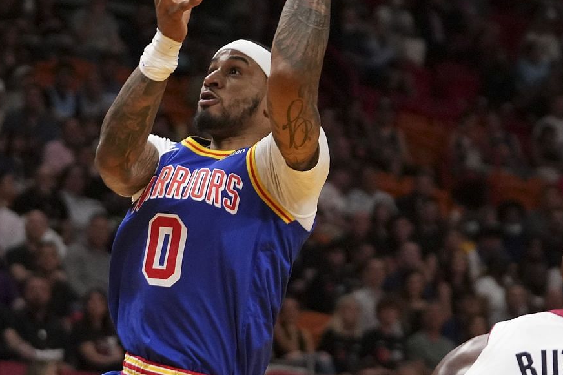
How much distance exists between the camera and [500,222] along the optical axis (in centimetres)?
1670

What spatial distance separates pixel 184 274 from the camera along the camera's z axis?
5154 millimetres

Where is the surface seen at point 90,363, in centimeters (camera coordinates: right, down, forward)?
(-144, 132, 1224)

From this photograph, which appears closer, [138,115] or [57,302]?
[138,115]

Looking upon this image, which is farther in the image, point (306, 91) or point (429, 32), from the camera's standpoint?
point (429, 32)

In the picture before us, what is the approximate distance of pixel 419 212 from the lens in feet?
52.4

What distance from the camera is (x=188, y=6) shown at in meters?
5.29

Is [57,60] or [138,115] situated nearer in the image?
[138,115]

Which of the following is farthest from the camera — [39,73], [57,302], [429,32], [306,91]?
[429,32]

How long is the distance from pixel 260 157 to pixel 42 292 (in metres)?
7.31

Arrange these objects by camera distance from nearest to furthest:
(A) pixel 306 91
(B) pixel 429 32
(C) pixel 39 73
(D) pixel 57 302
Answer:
(A) pixel 306 91 → (D) pixel 57 302 → (C) pixel 39 73 → (B) pixel 429 32

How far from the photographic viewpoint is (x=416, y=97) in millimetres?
20491

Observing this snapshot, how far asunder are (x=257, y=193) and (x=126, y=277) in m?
0.50

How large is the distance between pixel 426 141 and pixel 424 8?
2252mm

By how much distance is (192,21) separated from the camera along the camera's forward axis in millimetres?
19190

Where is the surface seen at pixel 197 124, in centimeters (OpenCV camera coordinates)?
(-29, -22, 558)

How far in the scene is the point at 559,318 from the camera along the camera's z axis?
12.2ft

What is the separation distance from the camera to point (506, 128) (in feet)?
65.6

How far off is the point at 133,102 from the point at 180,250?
1.72 feet

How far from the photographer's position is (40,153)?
14735 millimetres

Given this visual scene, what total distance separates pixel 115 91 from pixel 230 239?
440 inches

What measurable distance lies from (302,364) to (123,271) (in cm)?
760

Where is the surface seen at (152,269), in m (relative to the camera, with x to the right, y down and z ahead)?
(-0.41, 0.26, 5.21)
